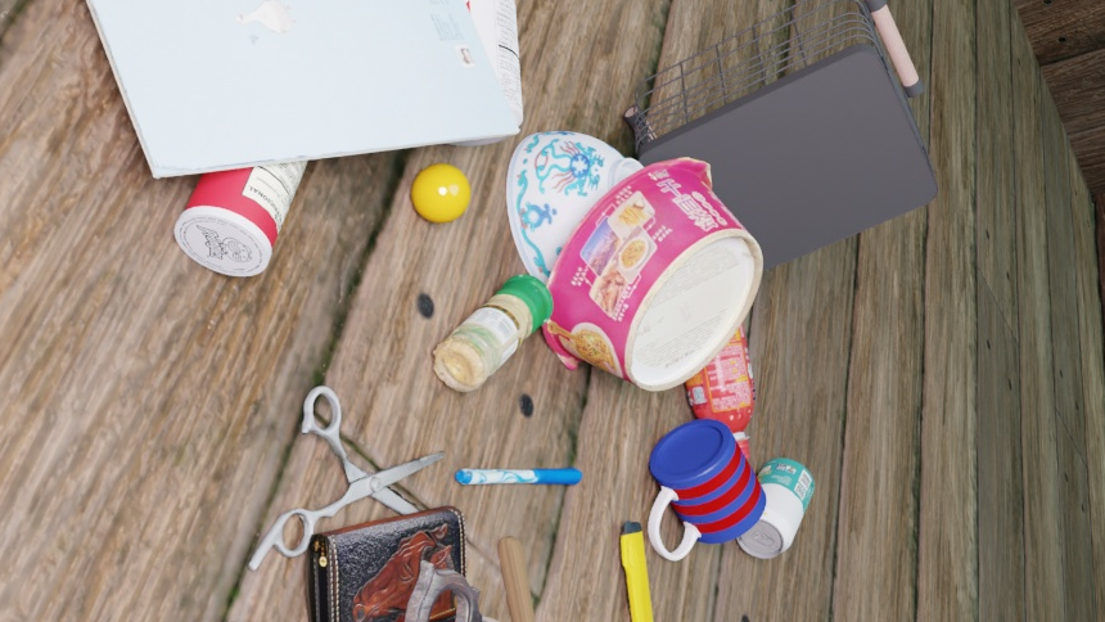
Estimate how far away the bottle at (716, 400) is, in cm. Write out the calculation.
Opposite edges: (732, 336), (750, 460)
True size ≈ 11.4 cm
Size in pixels = √((750 - 732)² + (460 - 336)²) = 125 px
Focal length ≈ 1180 px
Distance = focal length × true size / size in pixels = 1180 × 11.4 / 125 = 107.6 cm
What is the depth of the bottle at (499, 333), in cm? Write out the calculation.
Opposite edges: (442, 382), (544, 283)
True size ≈ 9.9 cm
Size in pixels = √((544 - 442)² + (382 - 283)²) = 142 px
Distance = focal length × true size / size in pixels = 1180 × 9.9 / 142 = 82.3 cm
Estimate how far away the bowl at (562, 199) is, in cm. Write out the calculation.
Opposite edges: (629, 157), (530, 274)
True size ≈ 12.0 cm
Size in pixels = √((629 - 530)² + (274 - 157)²) = 153 px
Distance = focal length × true size / size in pixels = 1180 × 12.0 / 153 = 92.5 cm
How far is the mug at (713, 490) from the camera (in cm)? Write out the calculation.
Opposite edges: (684, 423), (684, 558)
True size ≈ 11.3 cm
Size in pixels = 558 - 423 = 135 px
Distance = focal length × true size / size in pixels = 1180 × 11.3 / 135 = 98.8 cm
